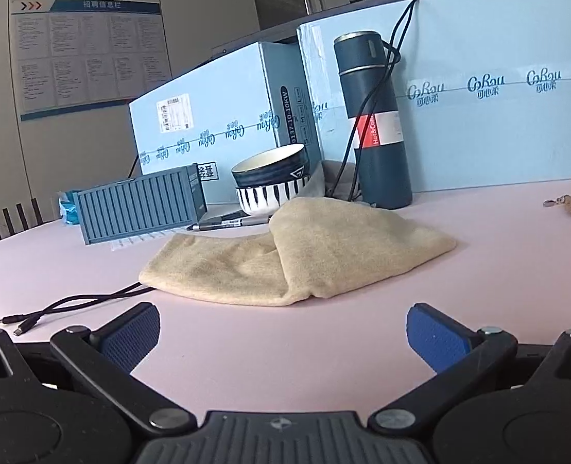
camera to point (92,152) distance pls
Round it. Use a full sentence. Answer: Relative to the camera, point (92,152) sits at a depth of 214 centimeters.
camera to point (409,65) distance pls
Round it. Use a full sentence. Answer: Relative to the camera, point (409,65) sits at a depth of 48 centimeters.
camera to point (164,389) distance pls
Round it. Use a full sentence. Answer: Relative to the camera, point (164,389) sits at a depth of 19 centimeters.
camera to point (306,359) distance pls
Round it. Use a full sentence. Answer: Relative to the camera, point (306,359) sits at a depth of 19 centimeters.
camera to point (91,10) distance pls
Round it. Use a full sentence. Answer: Relative to the camera, point (91,10) sits at a depth of 201 centimeters.
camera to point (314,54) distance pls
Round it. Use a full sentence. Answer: Relative to the camera, point (314,54) sits at a depth of 53 centimeters.
